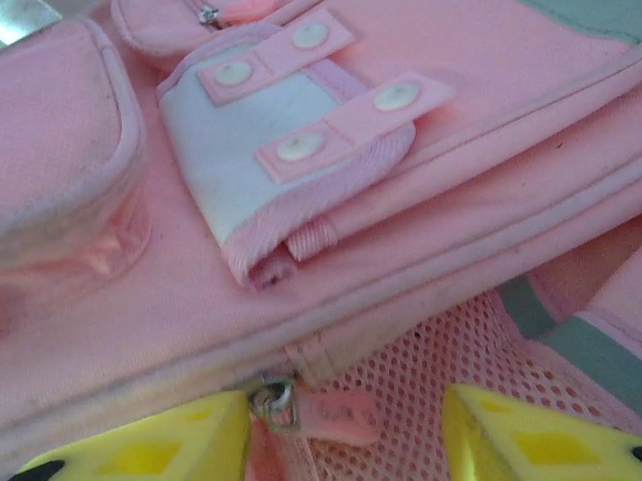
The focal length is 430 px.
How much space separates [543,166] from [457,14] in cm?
7.1

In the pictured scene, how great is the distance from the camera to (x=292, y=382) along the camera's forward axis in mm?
98

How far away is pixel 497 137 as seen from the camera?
10.7cm

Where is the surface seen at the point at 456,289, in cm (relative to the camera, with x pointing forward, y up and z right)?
(10.8, -1.3, 3.4)

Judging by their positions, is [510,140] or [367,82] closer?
[510,140]

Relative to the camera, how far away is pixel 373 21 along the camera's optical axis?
0.522 feet

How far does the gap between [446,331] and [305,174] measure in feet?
0.212

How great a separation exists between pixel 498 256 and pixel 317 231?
0.047 meters

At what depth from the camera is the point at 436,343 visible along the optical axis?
0.428ft

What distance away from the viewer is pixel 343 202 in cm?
10.6

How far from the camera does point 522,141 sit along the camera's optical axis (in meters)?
0.107

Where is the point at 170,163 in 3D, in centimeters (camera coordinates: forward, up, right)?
(14.2, 2.5, -4.9)

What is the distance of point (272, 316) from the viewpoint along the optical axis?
95mm

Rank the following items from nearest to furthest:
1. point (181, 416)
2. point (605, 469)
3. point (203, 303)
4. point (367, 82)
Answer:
point (605, 469)
point (181, 416)
point (203, 303)
point (367, 82)

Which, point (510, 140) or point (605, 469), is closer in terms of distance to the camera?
point (605, 469)

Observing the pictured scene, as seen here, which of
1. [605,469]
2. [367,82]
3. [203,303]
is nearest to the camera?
[605,469]

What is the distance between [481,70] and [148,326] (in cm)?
11.4

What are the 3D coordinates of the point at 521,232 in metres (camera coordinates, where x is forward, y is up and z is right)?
(0.105, 0.002, 0.050)

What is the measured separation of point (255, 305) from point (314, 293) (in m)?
0.013

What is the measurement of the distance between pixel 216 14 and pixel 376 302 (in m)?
0.170

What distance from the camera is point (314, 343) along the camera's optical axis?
0.321ft

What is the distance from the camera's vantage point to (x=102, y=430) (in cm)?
9.3
